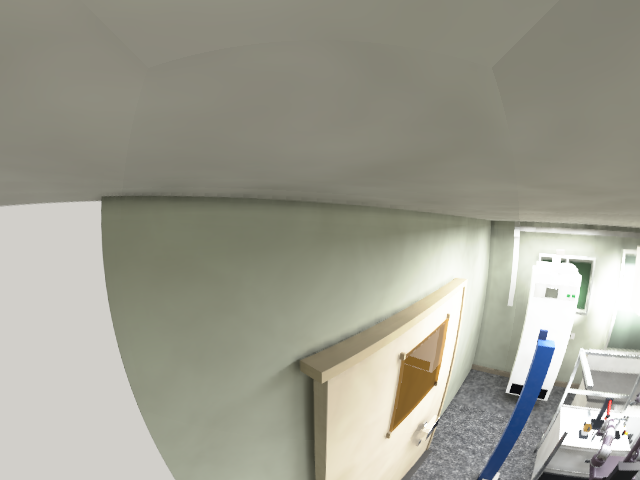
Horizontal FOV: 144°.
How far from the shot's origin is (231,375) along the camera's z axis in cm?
71.4

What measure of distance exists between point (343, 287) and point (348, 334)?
0.783ft

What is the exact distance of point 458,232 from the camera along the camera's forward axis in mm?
2214

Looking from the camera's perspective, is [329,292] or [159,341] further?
[329,292]

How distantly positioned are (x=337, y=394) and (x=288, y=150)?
97.5 centimetres

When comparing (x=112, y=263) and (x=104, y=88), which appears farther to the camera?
(x=112, y=263)

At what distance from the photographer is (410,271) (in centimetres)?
149.5

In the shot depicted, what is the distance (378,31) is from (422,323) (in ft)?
5.222

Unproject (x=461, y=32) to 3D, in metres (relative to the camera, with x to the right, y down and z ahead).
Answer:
(0.053, -0.078, 0.063)

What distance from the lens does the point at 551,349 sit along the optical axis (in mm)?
1262

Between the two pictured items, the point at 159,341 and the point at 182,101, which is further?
the point at 159,341

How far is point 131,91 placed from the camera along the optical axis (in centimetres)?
9.5

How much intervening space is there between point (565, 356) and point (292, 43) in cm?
535.1

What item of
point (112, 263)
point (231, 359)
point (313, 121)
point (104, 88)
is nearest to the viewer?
point (104, 88)

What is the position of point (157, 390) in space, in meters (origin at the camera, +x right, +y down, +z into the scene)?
(-0.471, 0.436, 0.541)

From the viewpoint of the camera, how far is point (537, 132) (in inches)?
5.27

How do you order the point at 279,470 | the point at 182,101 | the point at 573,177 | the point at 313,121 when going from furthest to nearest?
the point at 279,470 > the point at 573,177 > the point at 313,121 > the point at 182,101

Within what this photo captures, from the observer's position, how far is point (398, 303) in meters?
1.416

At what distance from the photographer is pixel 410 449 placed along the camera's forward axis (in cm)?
175.3

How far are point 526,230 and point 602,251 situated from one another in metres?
1.548

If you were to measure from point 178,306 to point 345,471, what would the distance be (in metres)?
1.321

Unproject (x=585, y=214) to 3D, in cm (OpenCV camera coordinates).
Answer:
(136.6, -13.1, 79.1)

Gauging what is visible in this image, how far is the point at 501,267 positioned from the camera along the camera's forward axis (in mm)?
3624
